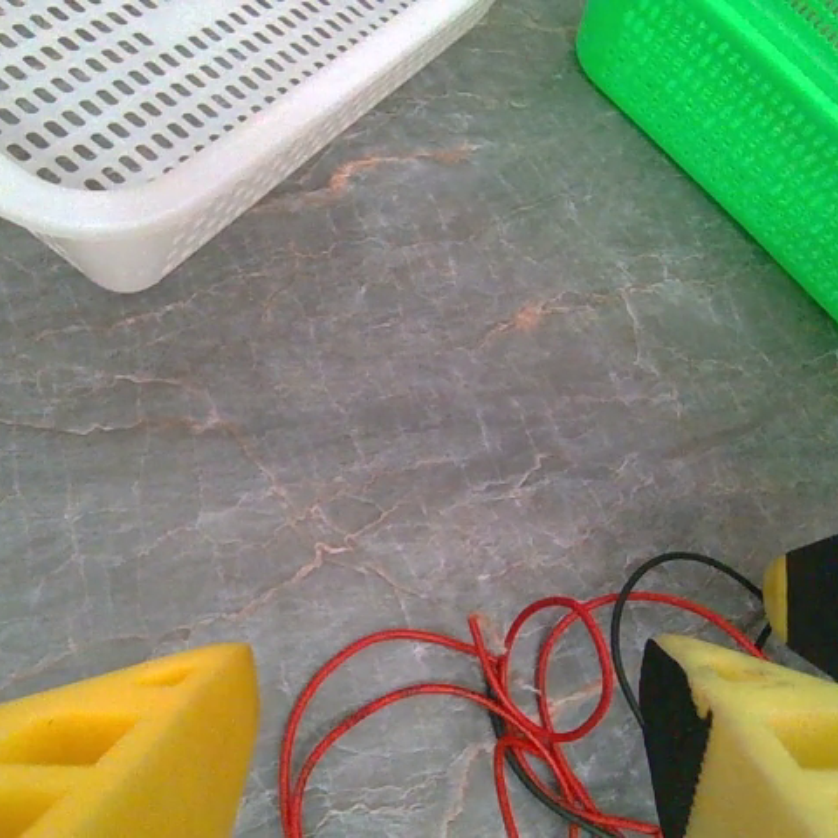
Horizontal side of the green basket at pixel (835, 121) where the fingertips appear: left
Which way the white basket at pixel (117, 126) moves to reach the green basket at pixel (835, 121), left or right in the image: right.
